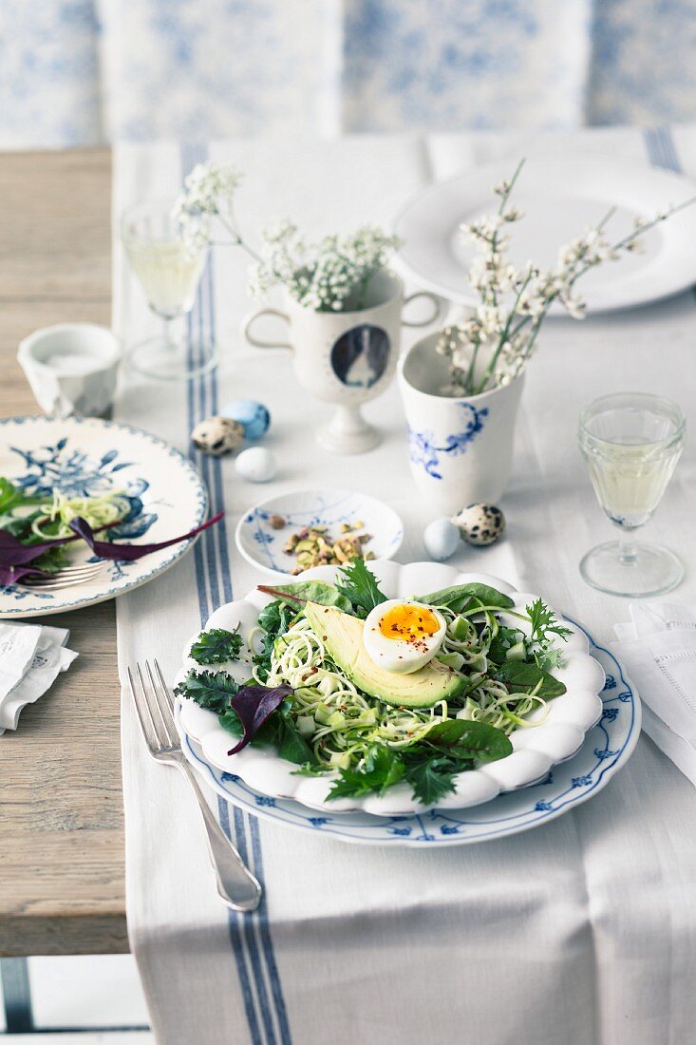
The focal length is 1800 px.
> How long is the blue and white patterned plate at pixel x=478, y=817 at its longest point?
229mm.
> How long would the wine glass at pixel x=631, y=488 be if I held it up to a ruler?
136mm.
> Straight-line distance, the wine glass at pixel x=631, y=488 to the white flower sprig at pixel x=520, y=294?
148mm.
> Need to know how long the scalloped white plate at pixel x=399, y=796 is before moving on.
234mm.
